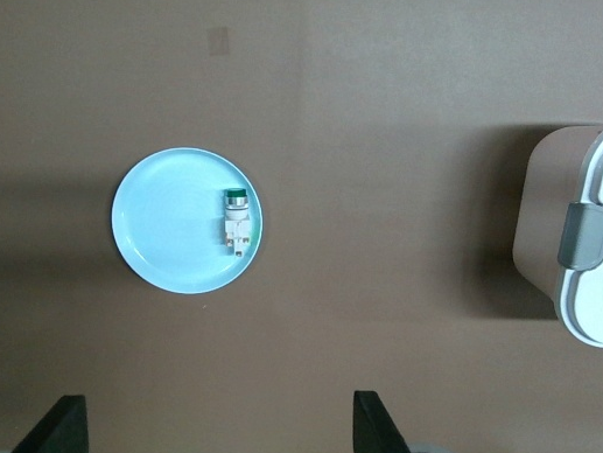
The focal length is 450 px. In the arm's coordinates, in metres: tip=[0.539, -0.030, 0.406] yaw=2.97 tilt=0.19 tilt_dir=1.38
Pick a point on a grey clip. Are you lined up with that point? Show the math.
Grey clip: pixel (586, 234)
Going straight down, the gripper lands at: (243, 194)
Gap right in the picture ~ 0.327 m
Gap up in the picture ~ -0.019 m
Picture right, in the arm's axes = (cos(yaw), sin(yaw)) = (cos(2.97), sin(2.97)) = (-0.985, 0.171)
Picture up, in the arm's axes = (-sin(yaw), cos(yaw)) = (-0.171, -0.985)
Move = gap right * picture right + gap up * picture up = 0.327 * (-0.985, 0.171) + (-0.019) * (-0.171, -0.985) = (-0.319, 0.075) m
Target = tip + move = (0.539, -0.030) + (-0.319, 0.075) = (0.220, 0.045) m
Distance to move = sqrt((-0.319)**2 + 0.075**2) = 0.328 m
Lined up (within 0.02 m)? 0.328 >= 0.02, so no
